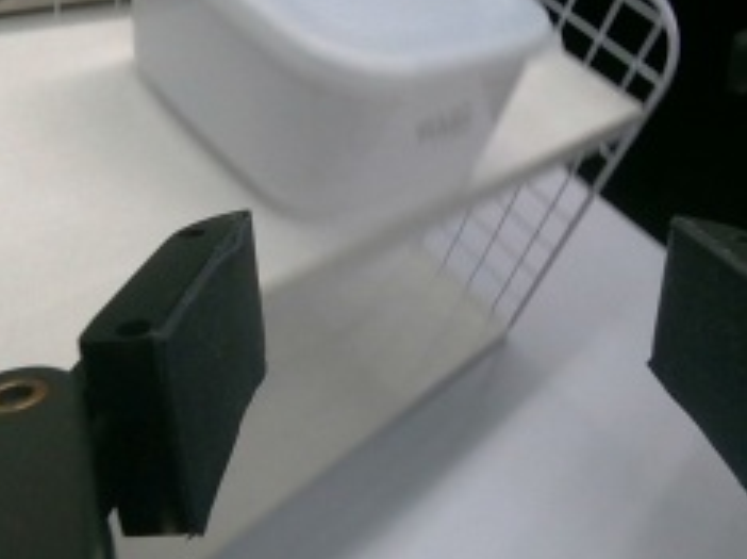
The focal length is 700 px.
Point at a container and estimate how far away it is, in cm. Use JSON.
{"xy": [336, 36], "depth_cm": 19.5}
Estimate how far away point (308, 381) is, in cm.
40.9
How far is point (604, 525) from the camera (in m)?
0.422
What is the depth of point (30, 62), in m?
0.253
